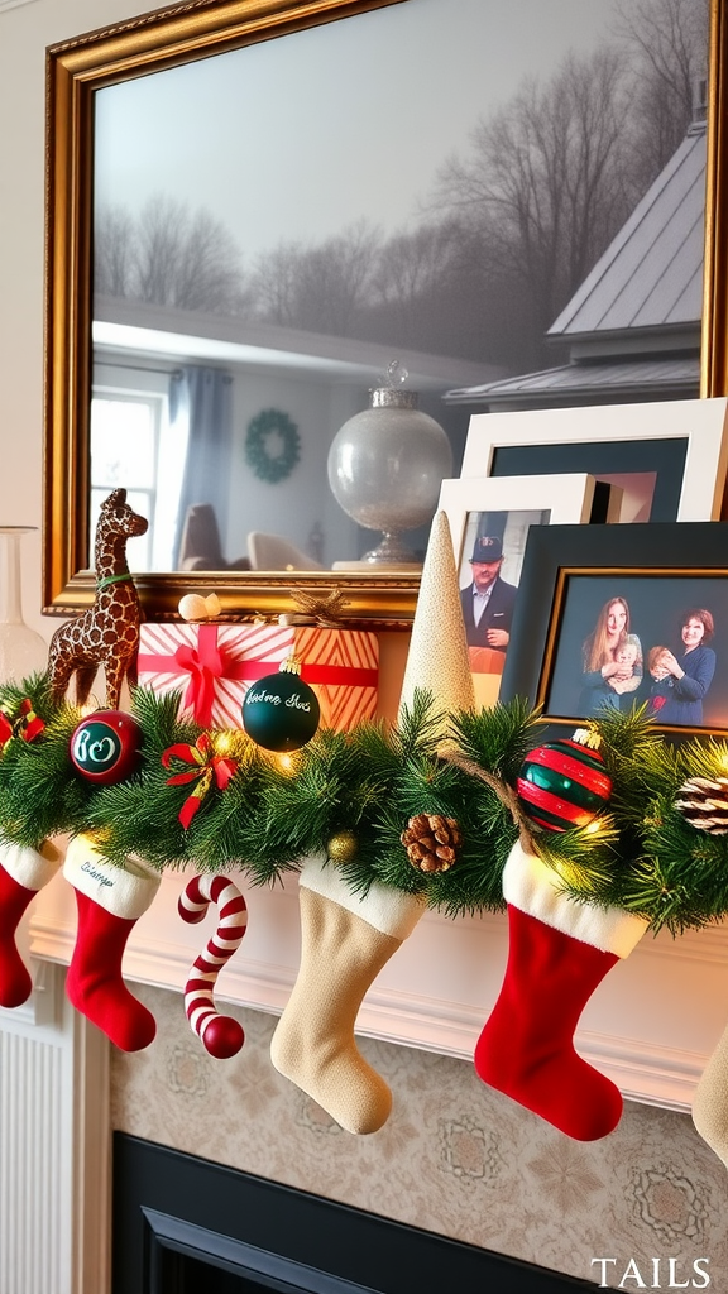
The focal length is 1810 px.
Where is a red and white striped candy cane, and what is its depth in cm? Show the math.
Pixel: (212, 961)
Opposite edges: (212, 876), (216, 1059)
Size in pixels = √((216 − 212)² + (1059 − 876)²) = 183 px
Actual size ≈ 21.8 cm
Distance = focal length × actual size ÷ size in pixels = 1810 × 21.8 ÷ 183 = 215.6 cm
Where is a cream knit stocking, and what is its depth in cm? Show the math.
Pixel: (339, 992)
Opposite edges: (330, 1115), (335, 871)
Size in pixels = √((335 − 330)² + (1115 − 871)²) = 244 px
Actual size ≈ 27.4 cm
Distance = focal length × actual size ÷ size in pixels = 1810 × 27.4 ÷ 244 = 203.3 cm
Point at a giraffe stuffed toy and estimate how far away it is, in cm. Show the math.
Pixel: (105, 613)
Opposite edges: (82, 704), (125, 492)
Size in pixels = √((125 − 82)² + (704 − 492)²) = 216 px
Actual size ≈ 29.3 cm
Distance = focal length × actual size ÷ size in pixels = 1810 × 29.3 ÷ 216 = 245.5 cm
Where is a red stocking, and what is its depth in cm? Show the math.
Pixel: (554, 1002)
Opposite edges: (532, 854), (556, 1126)
Size in pixels = √((556 − 532)² + (1126 − 854)²) = 273 px
Actual size ≈ 28.3 cm
Distance = focal length × actual size ÷ size in pixels = 1810 × 28.3 ÷ 273 = 187.6 cm
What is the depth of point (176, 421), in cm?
259.5
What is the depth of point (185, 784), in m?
2.033
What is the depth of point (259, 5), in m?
2.471
